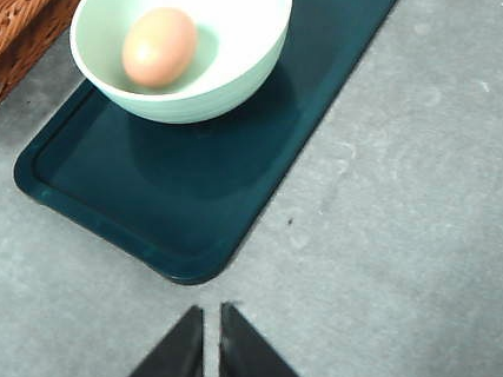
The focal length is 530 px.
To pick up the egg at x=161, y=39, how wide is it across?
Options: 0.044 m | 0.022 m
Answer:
0.044 m
